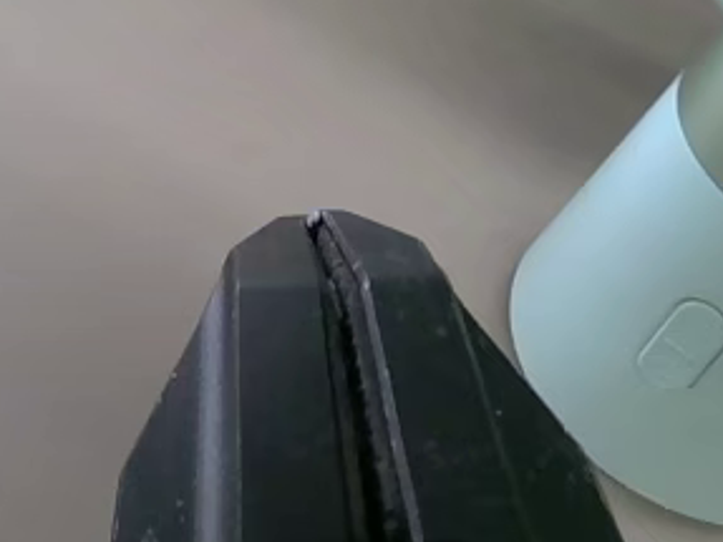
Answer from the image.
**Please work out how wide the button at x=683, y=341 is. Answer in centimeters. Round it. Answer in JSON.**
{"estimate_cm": 1}

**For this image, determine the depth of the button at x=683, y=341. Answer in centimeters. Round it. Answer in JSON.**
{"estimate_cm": 18}

